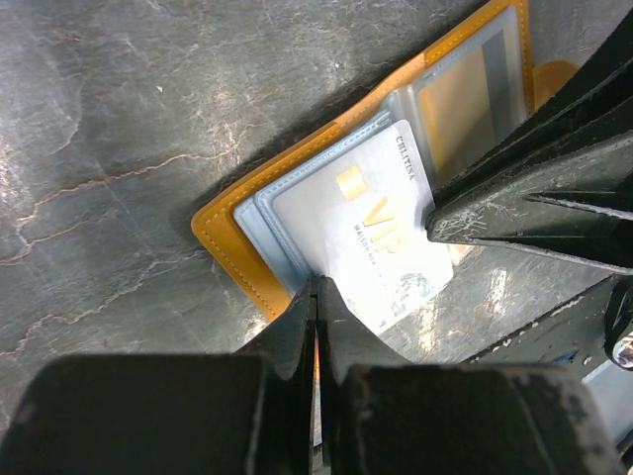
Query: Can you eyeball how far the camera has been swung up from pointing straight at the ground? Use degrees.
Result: 37
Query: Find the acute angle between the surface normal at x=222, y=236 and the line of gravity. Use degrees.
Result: 8
